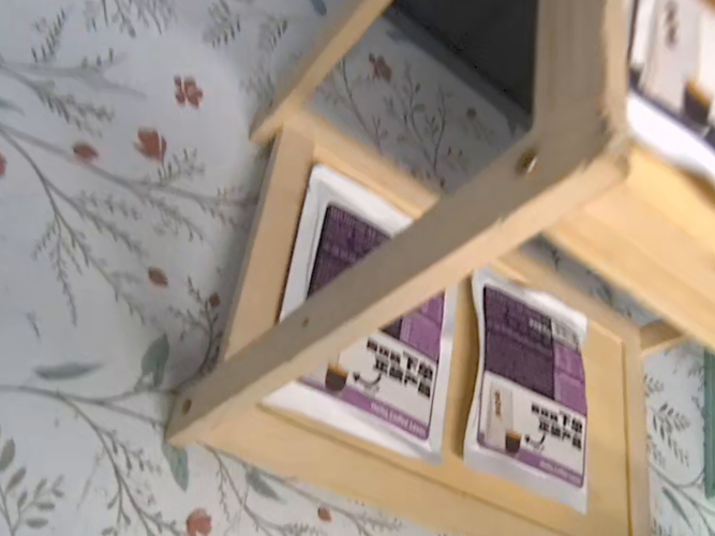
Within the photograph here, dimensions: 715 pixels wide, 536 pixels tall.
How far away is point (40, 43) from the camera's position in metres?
0.34

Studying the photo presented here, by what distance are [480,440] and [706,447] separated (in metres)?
0.27

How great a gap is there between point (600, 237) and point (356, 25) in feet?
0.65

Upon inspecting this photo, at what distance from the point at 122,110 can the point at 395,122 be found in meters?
0.18

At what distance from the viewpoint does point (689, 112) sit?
0.597 ft

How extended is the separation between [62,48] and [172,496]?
20.0cm

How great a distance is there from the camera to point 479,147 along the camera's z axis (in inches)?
20.16

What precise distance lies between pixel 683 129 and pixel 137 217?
241 millimetres

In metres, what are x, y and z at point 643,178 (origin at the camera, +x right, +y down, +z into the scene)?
(0.070, -0.020, 0.176)

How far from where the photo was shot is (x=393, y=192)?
0.41 metres

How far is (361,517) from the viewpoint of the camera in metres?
0.34

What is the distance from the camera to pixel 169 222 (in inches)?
13.61

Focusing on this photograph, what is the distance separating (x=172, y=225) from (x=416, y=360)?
133 millimetres

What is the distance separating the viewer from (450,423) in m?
0.37

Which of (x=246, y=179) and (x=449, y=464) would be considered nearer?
(x=449, y=464)

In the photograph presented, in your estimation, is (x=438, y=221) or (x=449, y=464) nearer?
(x=438, y=221)

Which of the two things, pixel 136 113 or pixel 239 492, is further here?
pixel 136 113

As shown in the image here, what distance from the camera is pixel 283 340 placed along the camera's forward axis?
0.23m

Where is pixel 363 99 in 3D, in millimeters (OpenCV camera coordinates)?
(5, -97, 459)

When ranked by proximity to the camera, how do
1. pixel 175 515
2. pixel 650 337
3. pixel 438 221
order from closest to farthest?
pixel 438 221, pixel 175 515, pixel 650 337

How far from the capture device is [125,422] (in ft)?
0.97

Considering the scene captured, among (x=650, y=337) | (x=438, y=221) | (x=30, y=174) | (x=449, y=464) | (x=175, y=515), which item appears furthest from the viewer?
(x=650, y=337)

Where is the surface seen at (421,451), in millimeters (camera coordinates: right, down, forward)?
(32, 84, 342)
